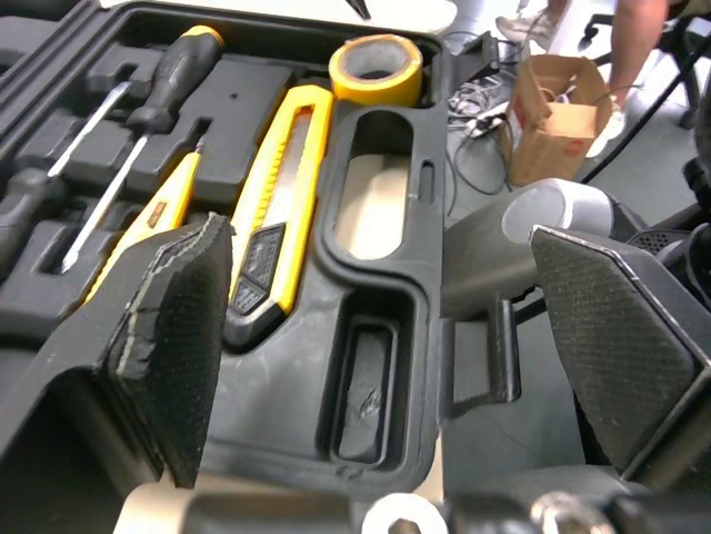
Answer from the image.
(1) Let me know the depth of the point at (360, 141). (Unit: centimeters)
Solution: 21.4cm
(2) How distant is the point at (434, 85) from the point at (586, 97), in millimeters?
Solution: 1068mm
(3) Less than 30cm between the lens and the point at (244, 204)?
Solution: yes
